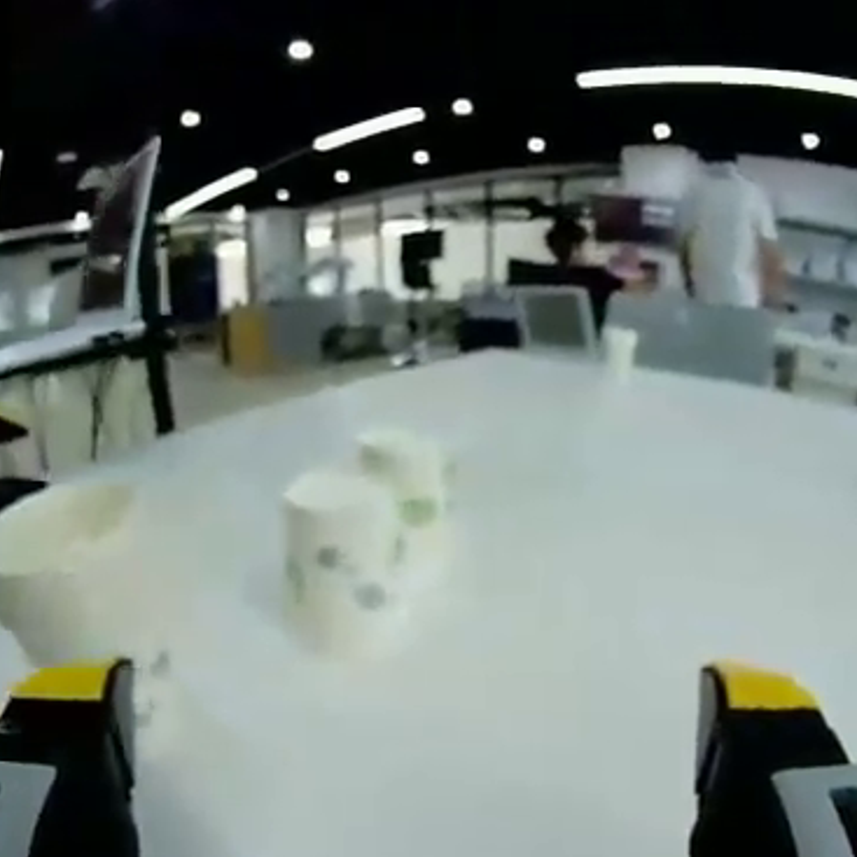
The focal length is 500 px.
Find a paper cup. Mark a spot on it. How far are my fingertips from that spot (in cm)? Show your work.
Where the fingertips would meet: pixel (450, 652), depth ≈ 12.8 cm
Paper cup: pixel (346, 549), depth ≈ 21.5 cm
Forward = object depth − fingertip depth = 21.5 − 12.8 = 8.7 cm
Right of the fingertips ≈ -3.9 cm
Down from the fingertips ≈ -1.2 cm
Distance = √(forward² + right² + down²) = √(8.7² + (-3.9)² + (-1.2)²) = 9.6 cm
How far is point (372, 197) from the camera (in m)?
5.255
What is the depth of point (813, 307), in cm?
324.9
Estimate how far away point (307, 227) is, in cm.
531.2
